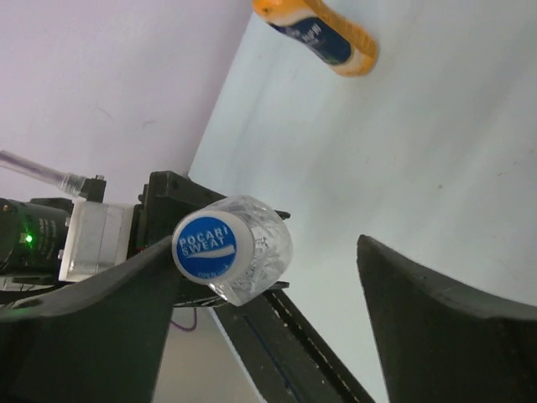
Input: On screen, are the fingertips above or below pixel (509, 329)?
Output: Above.
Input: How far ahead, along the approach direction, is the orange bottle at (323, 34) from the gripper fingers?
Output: ~326 millimetres.
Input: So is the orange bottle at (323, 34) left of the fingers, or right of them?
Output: Right.
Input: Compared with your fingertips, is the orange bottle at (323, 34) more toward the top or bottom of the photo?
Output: Top.
